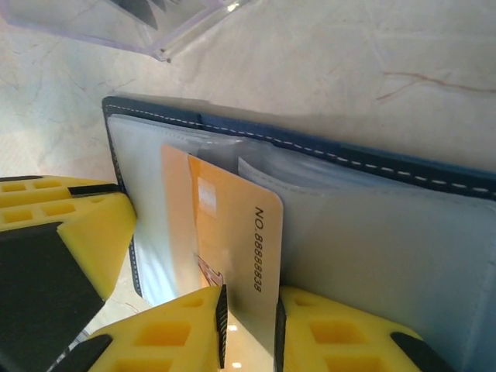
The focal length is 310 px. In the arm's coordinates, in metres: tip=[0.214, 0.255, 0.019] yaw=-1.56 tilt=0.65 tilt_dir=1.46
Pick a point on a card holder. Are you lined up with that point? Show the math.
Card holder: at (349, 159)
Going straight down, the gripper lands at: (249, 301)
Gap right in the image ≈ 0.023 m
Gap up in the image ≈ 0.047 m
Image right, in the arm's axes = (cos(yaw), sin(yaw)) = (cos(-1.56), sin(-1.56)) = (0.011, -1.000)
Image up, in the arm's axes = (-sin(yaw), cos(yaw)) = (1.000, 0.011)
Move = gap right × image right + gap up × image up = 0.023 × (0.011, -1.000) + 0.047 × (1.000, 0.011) = (0.047, -0.022) m
Goal = tip + move = (0.214, 0.255) + (0.047, -0.022) = (0.261, 0.233) m
Distance to move = √(0.047² + (-0.022)²) = 0.052 m
Lined up (within 0.02 m)? 0.052 ≥ 0.02, so no
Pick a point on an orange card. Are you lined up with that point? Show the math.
Orange card: at (232, 225)
Going straight down, the gripper lands at: (249, 301)
Gap right in the image ≈ -0.005 m
Gap up in the image ≈ 0.026 m
Image right, in the arm's axes = (cos(yaw), sin(yaw)) = (cos(-1.56), sin(-1.56)) = (0.011, -1.000)
Image up, in the arm's axes = (-sin(yaw), cos(yaw)) = (1.000, 0.011)
Move = gap right × image right + gap up × image up = -0.005 × (0.011, -1.000) + 0.026 × (1.000, 0.011) = (0.026, 0.005) m
Goal = tip + move = (0.214, 0.255) + (0.026, 0.005) = (0.240, 0.260) m
Distance to move = √(0.026² + 0.005²) = 0.026 m
Lined up (within 0.02 m)? 0.026 ≥ 0.02, so no
